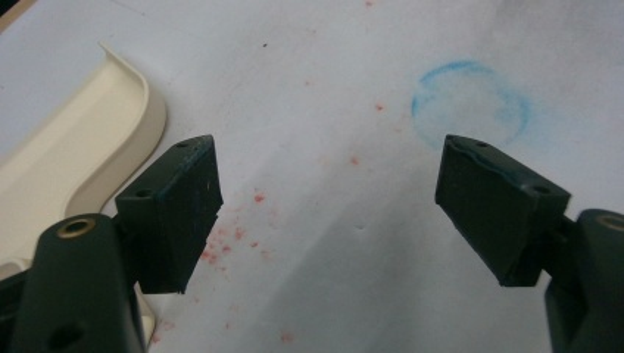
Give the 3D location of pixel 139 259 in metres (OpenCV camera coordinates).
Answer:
(-0.041, 0.020, 0.076)

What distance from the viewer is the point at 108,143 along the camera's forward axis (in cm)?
18.7

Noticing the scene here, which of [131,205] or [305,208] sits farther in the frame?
[305,208]

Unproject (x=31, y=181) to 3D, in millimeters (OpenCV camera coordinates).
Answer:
(-169, 3, 191)

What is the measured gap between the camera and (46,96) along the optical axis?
0.229 m

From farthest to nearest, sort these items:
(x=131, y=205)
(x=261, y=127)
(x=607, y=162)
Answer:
(x=261, y=127) → (x=607, y=162) → (x=131, y=205)

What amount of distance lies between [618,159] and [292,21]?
0.551 feet

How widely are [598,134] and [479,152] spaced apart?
0.067m

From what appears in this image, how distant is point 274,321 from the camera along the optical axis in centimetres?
12.1

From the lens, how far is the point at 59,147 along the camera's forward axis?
19.8 cm

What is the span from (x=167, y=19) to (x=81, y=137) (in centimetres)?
10.2

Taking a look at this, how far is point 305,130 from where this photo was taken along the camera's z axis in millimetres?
154

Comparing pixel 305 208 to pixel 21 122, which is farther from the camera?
pixel 21 122

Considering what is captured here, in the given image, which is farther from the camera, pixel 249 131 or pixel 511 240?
pixel 249 131

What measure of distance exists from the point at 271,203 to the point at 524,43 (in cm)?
13.4

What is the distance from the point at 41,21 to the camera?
0.925 feet

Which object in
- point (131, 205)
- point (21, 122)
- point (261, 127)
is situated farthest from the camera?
point (21, 122)

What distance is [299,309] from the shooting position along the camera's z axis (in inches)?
4.72

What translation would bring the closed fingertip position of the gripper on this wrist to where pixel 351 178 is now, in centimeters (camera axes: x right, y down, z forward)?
(1.2, 0.5, 2.9)

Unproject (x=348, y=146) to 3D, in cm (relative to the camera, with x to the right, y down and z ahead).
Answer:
(1.6, -1.4, 14.4)

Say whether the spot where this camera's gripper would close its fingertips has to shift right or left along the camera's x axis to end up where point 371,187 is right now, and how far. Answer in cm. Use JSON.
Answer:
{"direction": "right", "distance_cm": 2.0}

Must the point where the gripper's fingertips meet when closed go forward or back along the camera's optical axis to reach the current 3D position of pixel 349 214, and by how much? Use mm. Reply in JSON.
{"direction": "forward", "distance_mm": 23}

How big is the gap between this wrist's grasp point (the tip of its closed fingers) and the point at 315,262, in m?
0.043

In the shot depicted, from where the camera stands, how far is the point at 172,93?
0.192 meters

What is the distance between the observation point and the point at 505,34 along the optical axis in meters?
0.146

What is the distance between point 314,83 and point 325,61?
15mm

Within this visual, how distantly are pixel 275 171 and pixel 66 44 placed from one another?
232 mm
